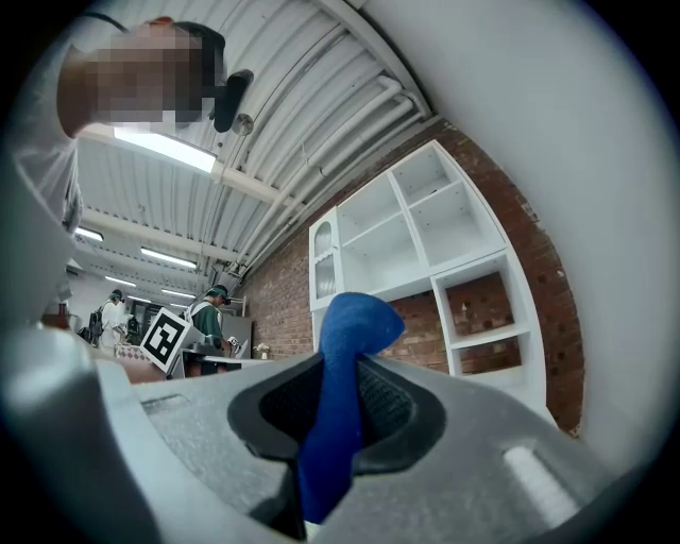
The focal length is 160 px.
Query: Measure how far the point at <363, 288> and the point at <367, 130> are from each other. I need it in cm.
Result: approx 128.2 centimetres
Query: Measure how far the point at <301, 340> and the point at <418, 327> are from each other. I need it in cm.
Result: approx 116.0 centimetres
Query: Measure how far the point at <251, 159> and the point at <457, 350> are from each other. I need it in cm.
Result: approx 248.9 centimetres
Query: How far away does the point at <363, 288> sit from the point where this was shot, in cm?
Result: The point at <363, 288> sits about 94.6 centimetres away.
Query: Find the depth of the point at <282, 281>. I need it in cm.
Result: 213.1 centimetres.
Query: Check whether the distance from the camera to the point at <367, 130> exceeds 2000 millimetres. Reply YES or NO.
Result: NO.
